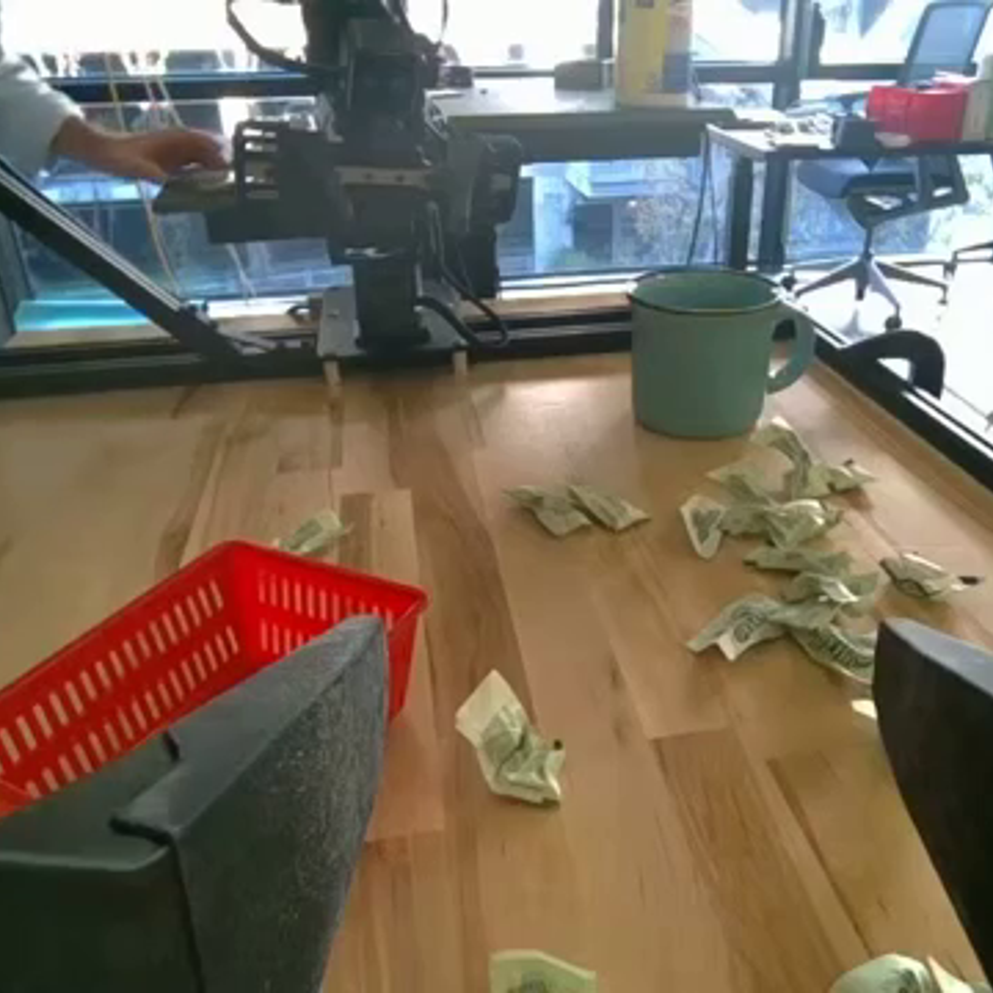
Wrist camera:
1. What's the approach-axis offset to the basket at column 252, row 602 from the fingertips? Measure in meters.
About 0.28 meters.
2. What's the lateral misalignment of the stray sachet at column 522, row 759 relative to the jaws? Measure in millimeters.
25 millimeters to the left.
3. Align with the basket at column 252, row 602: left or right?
Left.
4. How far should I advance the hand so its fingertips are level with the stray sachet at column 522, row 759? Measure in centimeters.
About 22 centimeters.
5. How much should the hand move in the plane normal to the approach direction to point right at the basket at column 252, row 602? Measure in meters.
0.15 meters to the left, 0.14 meters down.
